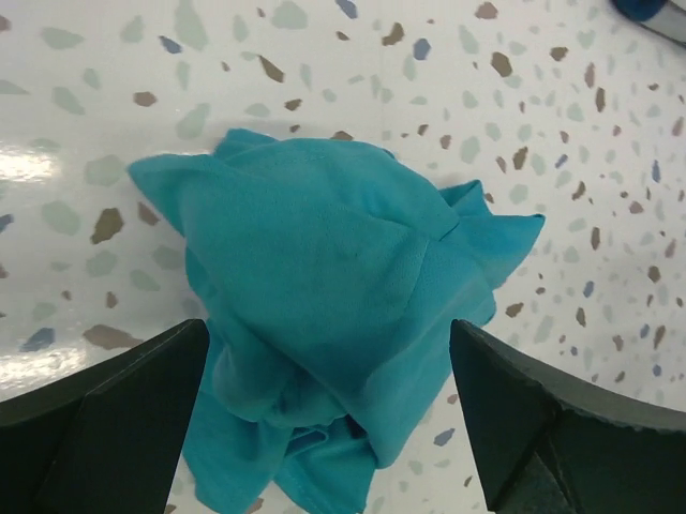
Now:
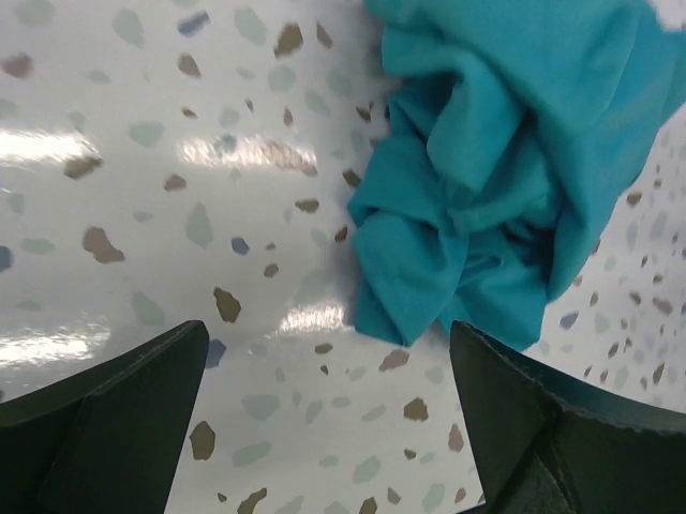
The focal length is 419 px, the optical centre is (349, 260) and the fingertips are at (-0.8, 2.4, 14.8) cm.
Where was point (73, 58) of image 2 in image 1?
out of view
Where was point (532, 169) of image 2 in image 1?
[319, 396]
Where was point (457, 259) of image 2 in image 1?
[279, 441]
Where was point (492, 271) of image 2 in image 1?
[319, 444]
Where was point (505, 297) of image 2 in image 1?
[333, 465]
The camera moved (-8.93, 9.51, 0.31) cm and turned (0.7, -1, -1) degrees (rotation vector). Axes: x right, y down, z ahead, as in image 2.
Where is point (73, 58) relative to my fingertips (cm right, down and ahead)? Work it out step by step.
Same point in image 1: out of view, so can't triangulate
Depth by eye: about 17.7 cm
Right of the camera: about -11.9 cm
Down from the camera: about -8.7 cm
Offset = (right, down, depth) - fingertips = (-11.9, -8.7, 17.7) - (-0.8, 2.4, 14.8) = (-11.1, -11.1, 2.9) cm
Between the fingers? no
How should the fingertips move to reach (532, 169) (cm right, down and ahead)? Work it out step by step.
Same point in image 1: (319, 396)
Lens distortion: small
Without the rotation = (319, 396) rotated by (-0.7, 1, 1) degrees = (324, 401)
Parallax in y = 401 - 169 = 232 px
Pixels from centre = 401 - 260 = 141 px
Depth = (focal length * move down - pixels from centre * move ahead) / parallax = (419 * 9.51 - 141 * 0.31) / 232 = (3984.69 - 43.71) / 232 = 3940.98 / 232 = 17.0 cm
Right of the camera = (x - centre x) * depth / focal length = (532 - 349) * 17.0 / 419 = 7.4 cm
Down from the camera = (y - centre y) * depth / focal length = (169 - 260) * 17.0 / 419 = -3.7 cm
Offset = (right, down, depth) - fingertips = (7.4, -3.7, 17.0) - (-0.8, 2.4, 14.8) = (8.2, -6.1, 2.2) cm
Between the fingers? no
